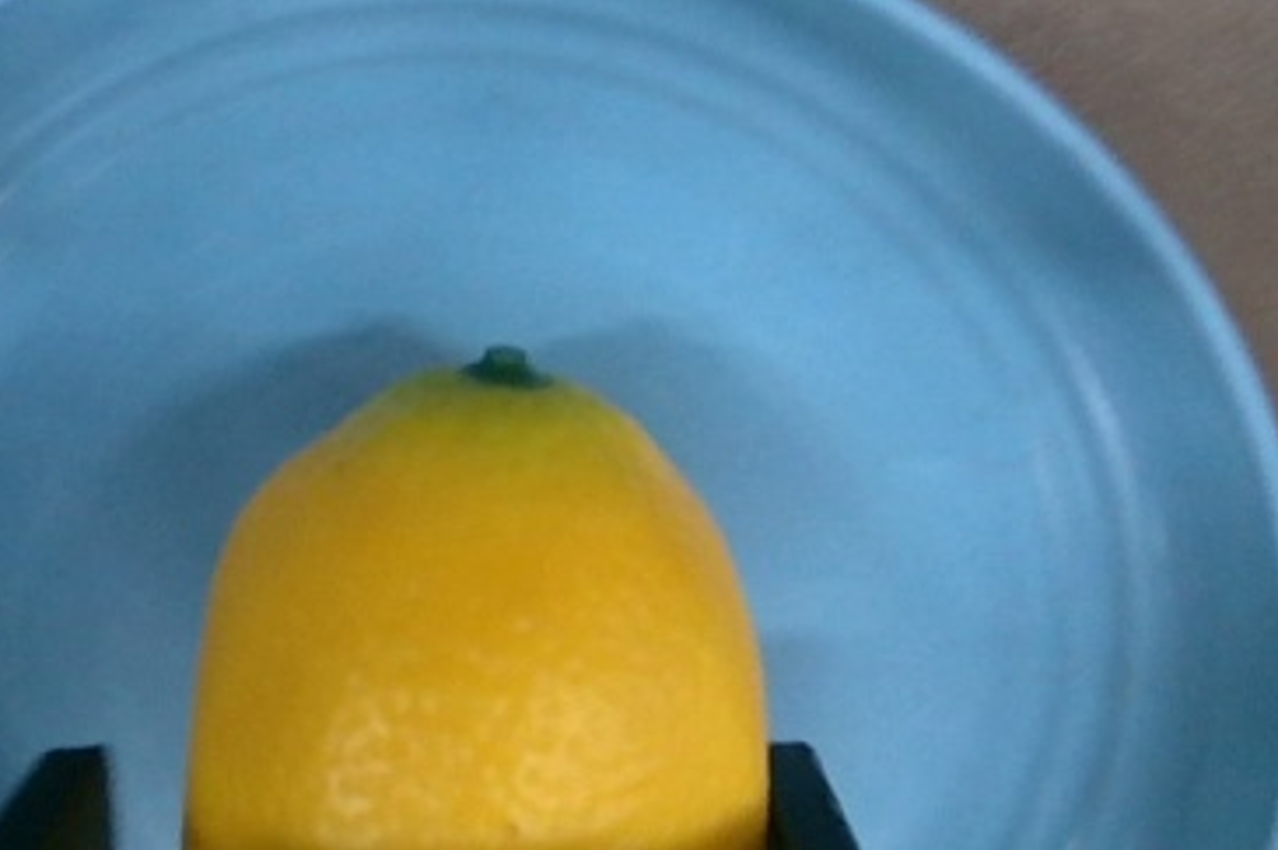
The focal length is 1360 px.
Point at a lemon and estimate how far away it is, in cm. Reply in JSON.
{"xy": [477, 750], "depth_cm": 12.1}
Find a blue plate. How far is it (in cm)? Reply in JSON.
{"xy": [961, 400], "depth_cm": 16.1}
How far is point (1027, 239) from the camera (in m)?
0.16
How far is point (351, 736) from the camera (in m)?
0.12
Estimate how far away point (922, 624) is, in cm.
17.1
